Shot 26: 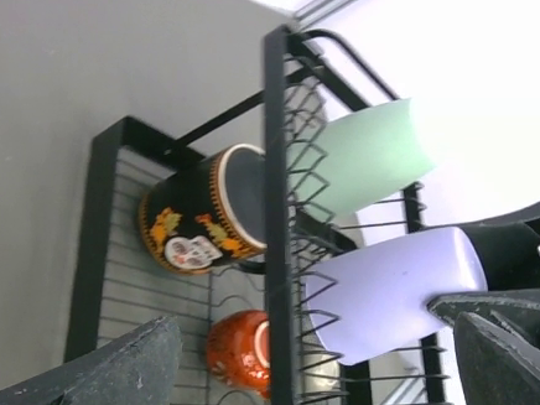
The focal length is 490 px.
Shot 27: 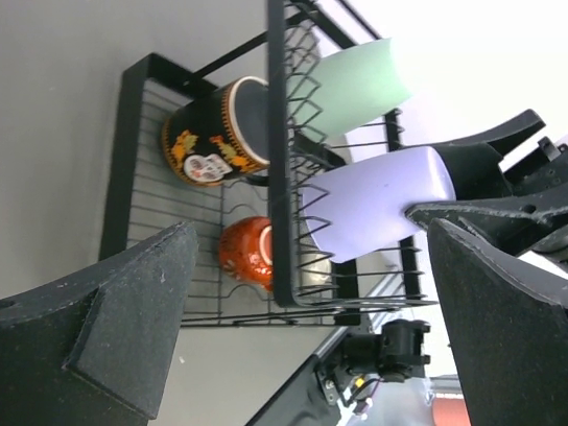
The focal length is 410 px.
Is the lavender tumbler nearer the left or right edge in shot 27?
right

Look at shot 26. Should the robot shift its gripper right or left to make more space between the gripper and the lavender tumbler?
left

